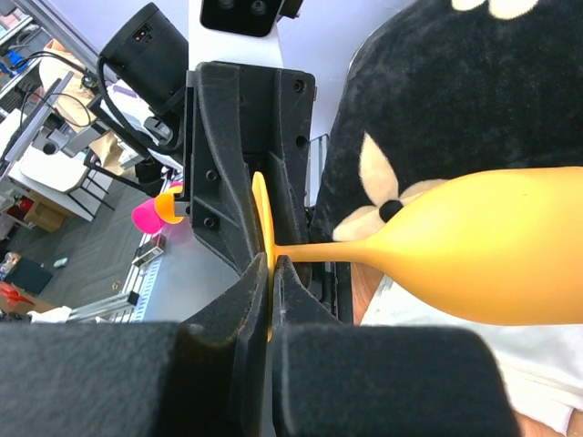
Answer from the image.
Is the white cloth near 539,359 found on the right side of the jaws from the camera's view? Yep
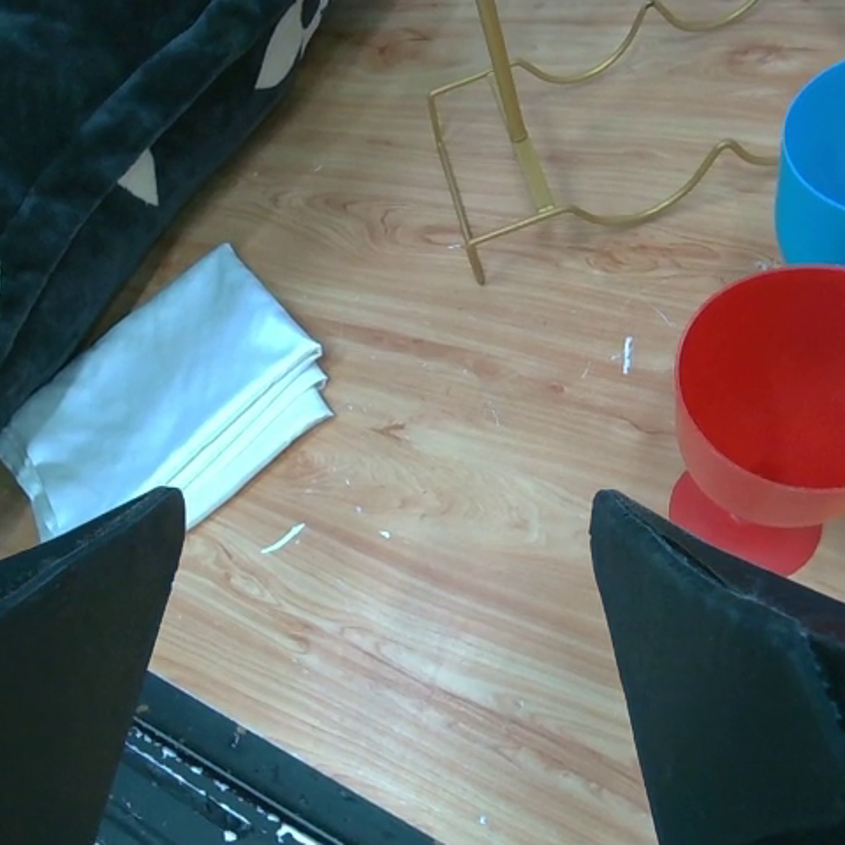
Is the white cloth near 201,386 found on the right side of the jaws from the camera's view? Nope
